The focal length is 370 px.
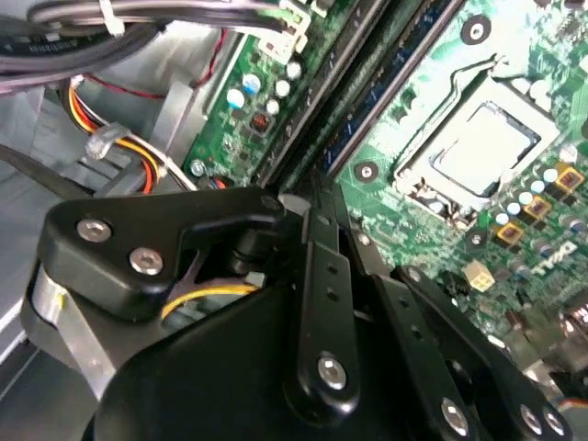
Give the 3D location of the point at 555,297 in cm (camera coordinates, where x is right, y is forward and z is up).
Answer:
(15.9, 21.8, -4.8)

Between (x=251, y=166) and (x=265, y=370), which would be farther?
(x=251, y=166)

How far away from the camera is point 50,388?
0.566 ft

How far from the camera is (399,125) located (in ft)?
0.556

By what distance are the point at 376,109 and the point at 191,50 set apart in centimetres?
9.0

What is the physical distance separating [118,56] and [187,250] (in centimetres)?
6.9

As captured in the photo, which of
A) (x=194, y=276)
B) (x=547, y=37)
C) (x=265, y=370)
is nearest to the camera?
(x=265, y=370)

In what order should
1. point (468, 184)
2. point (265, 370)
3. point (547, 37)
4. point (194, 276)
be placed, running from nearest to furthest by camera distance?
point (265, 370) < point (194, 276) < point (547, 37) < point (468, 184)

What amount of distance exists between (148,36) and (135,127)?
0.082m

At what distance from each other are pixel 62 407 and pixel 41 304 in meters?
0.130

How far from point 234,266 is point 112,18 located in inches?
3.12

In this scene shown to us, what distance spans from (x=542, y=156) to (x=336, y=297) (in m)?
0.147

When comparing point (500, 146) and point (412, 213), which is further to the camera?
point (412, 213)

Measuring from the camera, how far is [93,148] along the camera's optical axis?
0.147 metres

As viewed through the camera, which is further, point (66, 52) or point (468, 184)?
point (468, 184)

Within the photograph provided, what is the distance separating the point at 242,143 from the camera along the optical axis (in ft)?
0.582

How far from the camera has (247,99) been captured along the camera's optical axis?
161 mm

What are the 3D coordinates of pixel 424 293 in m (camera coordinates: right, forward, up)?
(0.042, 0.116, -0.024)

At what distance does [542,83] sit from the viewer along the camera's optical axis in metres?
0.154

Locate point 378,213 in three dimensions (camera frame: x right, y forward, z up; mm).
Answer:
(46, 195, 2)

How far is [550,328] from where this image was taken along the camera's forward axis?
20.9cm

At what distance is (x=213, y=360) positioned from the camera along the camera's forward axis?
0.064 meters

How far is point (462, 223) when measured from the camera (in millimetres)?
190
